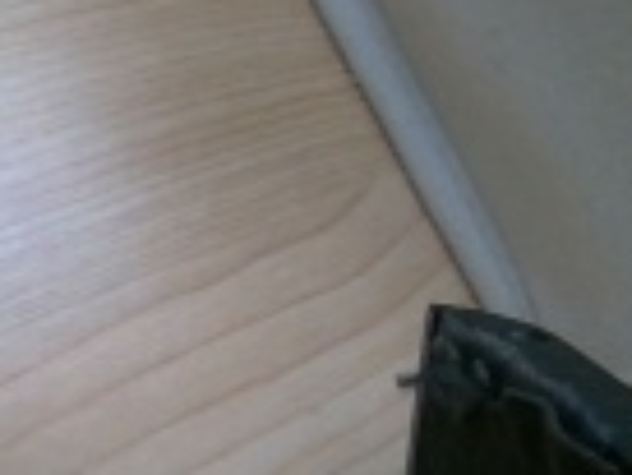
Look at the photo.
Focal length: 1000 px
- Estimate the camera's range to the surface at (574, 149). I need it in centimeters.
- About 16.8 centimeters
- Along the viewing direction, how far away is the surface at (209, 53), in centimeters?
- About 18.0 centimeters
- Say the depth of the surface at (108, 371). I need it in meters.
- About 0.153 meters
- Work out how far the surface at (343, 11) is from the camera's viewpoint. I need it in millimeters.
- About 191 millimeters
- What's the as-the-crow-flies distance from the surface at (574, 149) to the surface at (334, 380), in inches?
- About 2.0 inches
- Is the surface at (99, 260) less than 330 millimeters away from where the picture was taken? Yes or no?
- Yes
